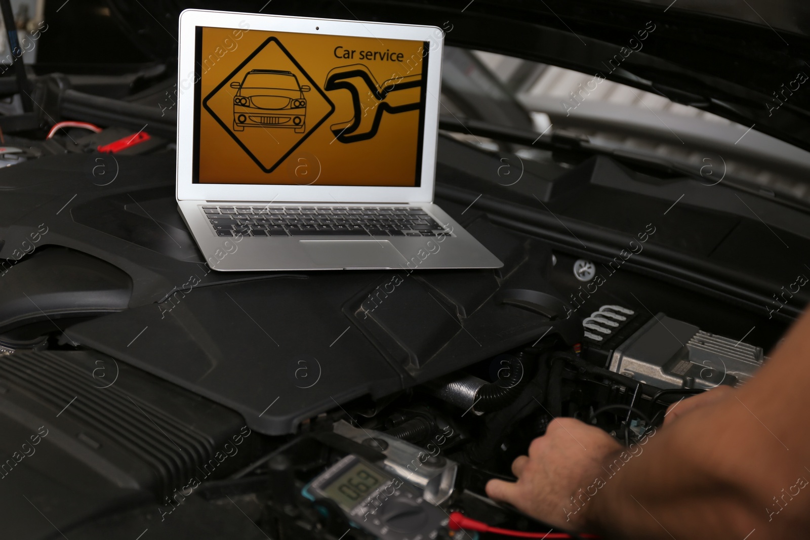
### Find the true width of the laptop located at (313, 146).
Options: 16 cm | 70 cm | 34 cm
34 cm

### Guess the length of the laptop keyboard.
Options: 54 cm | 225 cm | 110 cm | 26 cm
26 cm

### Can you estimate how long the laptop key located at (329, 233) is?
Options: 2 cm | 4 cm | 9 cm
9 cm

### What is the longest dimension of the engine component located at (684, 357)?
Options: 15 cm | 5 cm | 28 cm | 8 cm
15 cm

### What's the depth to the laptop keyboard?
Options: 54 cm | 27 cm | 111 cm | 13 cm
111 cm

